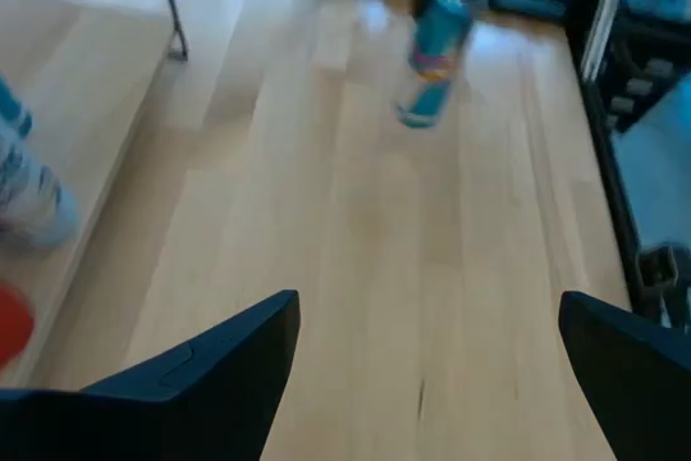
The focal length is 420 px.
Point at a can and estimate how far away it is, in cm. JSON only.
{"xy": [456, 21], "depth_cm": 34.5}
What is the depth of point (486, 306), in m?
0.402
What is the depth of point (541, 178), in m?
0.492
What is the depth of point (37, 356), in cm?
30.8
